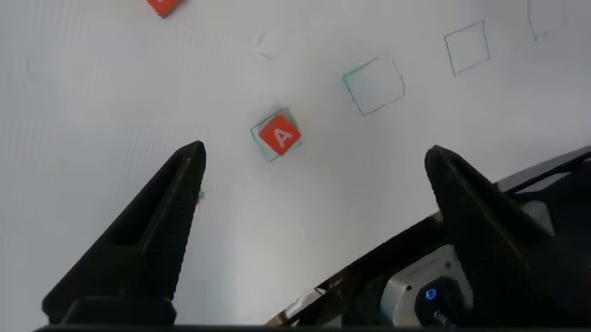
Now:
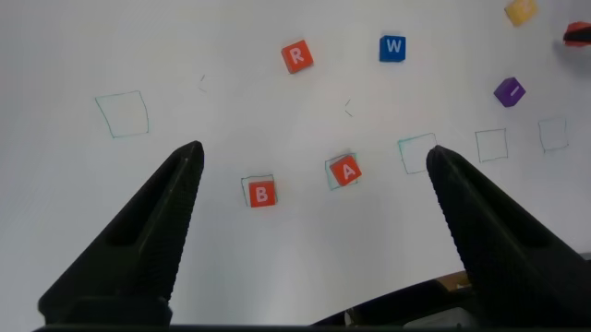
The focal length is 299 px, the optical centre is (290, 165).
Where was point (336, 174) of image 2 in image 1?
[270, 143]
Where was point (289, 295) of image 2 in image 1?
[252, 288]
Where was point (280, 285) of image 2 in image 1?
[238, 282]
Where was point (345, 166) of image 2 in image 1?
[277, 131]
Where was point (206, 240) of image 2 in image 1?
hidden
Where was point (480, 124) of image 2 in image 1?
[450, 24]
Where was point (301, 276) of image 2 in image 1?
[260, 266]
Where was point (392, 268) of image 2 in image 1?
[365, 227]
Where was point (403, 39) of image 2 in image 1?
out of view
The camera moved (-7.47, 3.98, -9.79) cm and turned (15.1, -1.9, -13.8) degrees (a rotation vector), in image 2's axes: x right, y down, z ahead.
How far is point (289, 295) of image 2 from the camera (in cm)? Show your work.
In image 1: (252, 288)
Lens distortion: small
With the camera's turn undone = (252, 288) rotated by (-15.1, 1.9, 13.8) degrees = (214, 378)
Disparity in y = 378 - 295 = 83 px
Pixels from centre = 378 - 165 = 213 px
Depth = (focal length · move down - pixels from centre · move ahead) / disparity = (299 · 3.98 - 213 · (-9.79)) / 83 = (1190.02 - (-2085.27)) / 83 = 3275.29 / 83 = 39.5 cm
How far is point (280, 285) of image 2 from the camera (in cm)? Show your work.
In image 1: (238, 282)
Lens distortion: small
With the camera's turn undone = (238, 282) rotated by (-15.1, 1.9, 13.8) degrees = (201, 366)
Disparity in y = 366 - 285 = 81 px
Pixels from centre = 366 - 165 = 201 px
Depth = (focal length · move down - pixels from centre · move ahead) / disparity = (299 · 3.98 - 201 · (-9.79)) / 81 = (1190.02 - (-1967.79)) / 81 = 3157.81 / 81 = 39.0 cm
